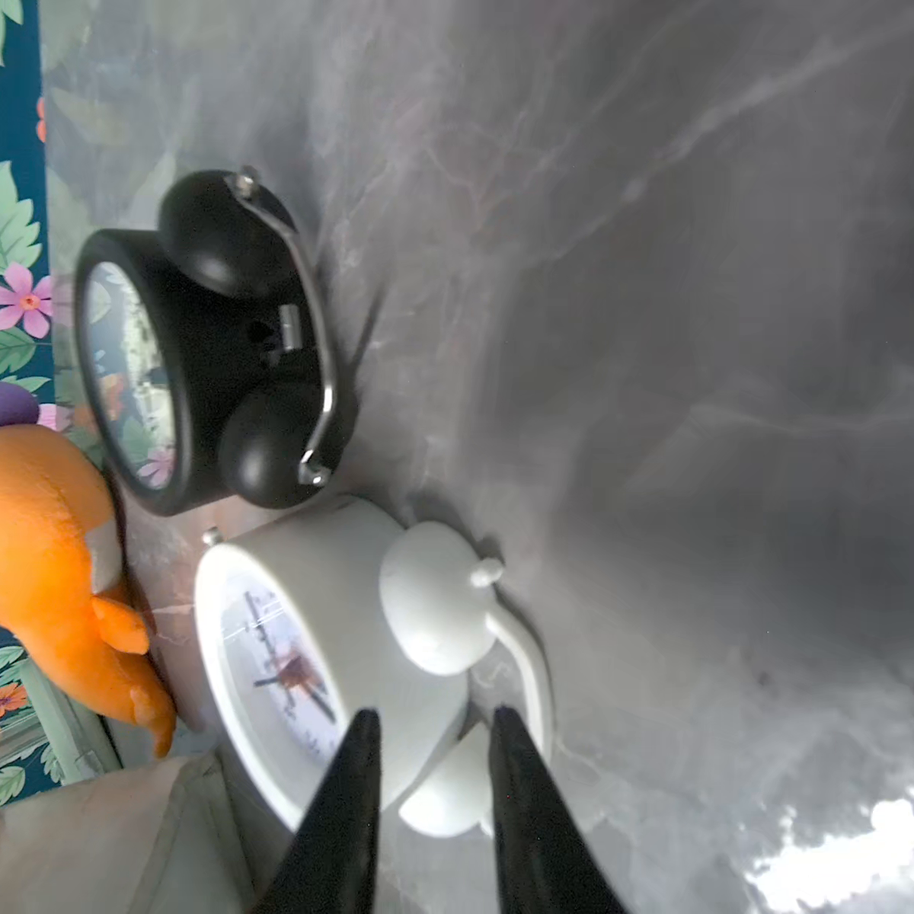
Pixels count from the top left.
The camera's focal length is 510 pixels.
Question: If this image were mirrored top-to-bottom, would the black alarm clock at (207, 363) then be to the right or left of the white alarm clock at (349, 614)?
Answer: left

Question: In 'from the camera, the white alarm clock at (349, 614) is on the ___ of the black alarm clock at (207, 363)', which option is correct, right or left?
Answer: right

